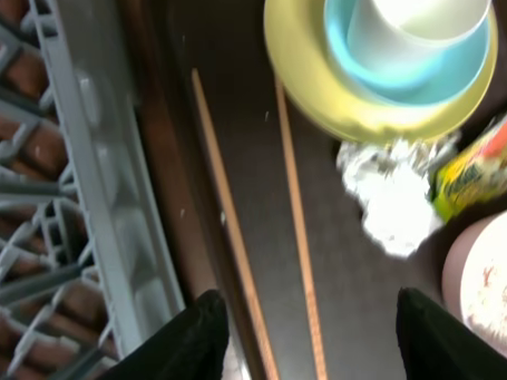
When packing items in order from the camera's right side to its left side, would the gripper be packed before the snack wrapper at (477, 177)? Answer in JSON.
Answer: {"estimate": "no"}
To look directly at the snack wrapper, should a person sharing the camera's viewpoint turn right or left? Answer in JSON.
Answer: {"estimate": "right"}
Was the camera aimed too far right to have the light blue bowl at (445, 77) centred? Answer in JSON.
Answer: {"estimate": "no"}
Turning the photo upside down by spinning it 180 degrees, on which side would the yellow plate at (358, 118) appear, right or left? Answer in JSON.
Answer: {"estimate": "left"}
